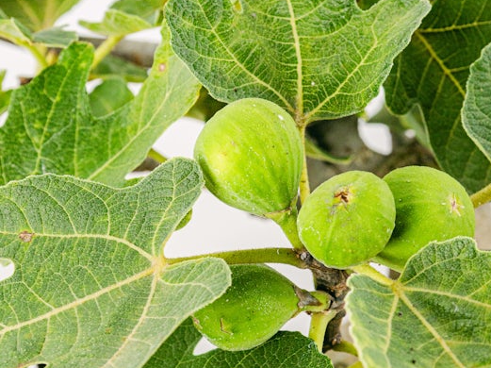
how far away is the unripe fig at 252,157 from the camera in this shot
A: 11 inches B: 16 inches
B: 16 inches
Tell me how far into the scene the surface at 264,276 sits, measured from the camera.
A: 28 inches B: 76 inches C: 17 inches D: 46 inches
C: 17 inches
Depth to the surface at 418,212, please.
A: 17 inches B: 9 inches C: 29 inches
A: 17 inches
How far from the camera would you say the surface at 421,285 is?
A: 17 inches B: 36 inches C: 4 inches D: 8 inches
A: 17 inches
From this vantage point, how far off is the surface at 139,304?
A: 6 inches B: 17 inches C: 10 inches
B: 17 inches
